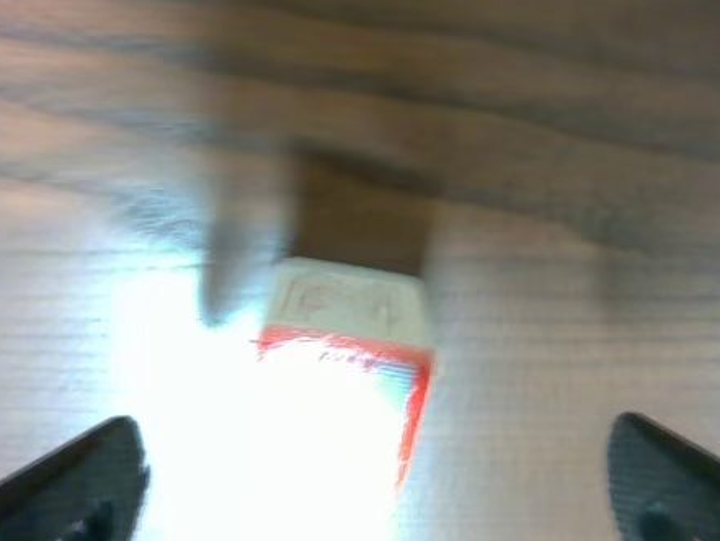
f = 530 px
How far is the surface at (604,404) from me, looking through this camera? About 0.12 meters from the camera.
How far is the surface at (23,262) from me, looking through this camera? About 0.11 meters from the camera.
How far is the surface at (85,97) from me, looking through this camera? About 0.10 meters from the camera.
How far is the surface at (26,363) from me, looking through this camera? About 0.12 meters from the camera.
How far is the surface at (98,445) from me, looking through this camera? About 0.08 meters from the camera.
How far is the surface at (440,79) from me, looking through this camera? About 0.10 meters from the camera.
